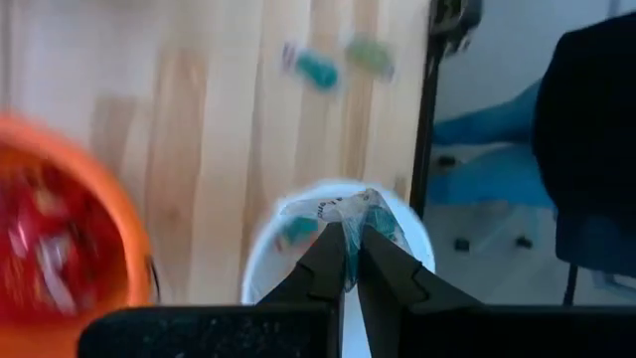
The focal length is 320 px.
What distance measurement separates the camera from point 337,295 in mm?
62

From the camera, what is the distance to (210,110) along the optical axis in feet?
0.96

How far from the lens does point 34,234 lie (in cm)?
19.0

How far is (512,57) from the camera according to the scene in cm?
148.6

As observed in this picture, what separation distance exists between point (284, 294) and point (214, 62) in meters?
0.28

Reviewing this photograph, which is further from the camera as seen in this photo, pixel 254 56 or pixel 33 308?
pixel 254 56

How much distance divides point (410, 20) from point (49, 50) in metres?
0.34

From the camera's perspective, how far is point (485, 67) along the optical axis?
4.716ft

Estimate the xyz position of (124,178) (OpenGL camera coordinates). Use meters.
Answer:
(-0.168, 0.003, -0.273)

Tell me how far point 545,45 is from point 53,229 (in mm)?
1973

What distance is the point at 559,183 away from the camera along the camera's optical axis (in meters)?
0.65

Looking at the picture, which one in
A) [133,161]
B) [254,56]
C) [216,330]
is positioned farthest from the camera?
[254,56]

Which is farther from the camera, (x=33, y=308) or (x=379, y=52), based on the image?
(x=379, y=52)

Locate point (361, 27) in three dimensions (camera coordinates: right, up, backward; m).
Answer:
(0.042, 0.162, -0.335)

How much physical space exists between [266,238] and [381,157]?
0.19 m

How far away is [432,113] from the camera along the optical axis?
37.5cm

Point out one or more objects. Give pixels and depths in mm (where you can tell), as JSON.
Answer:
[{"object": "white bowl", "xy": [260, 252], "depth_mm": 202}, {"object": "clear-wrapped teal candy", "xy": [342, 208]}]

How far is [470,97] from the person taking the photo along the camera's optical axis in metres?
1.42
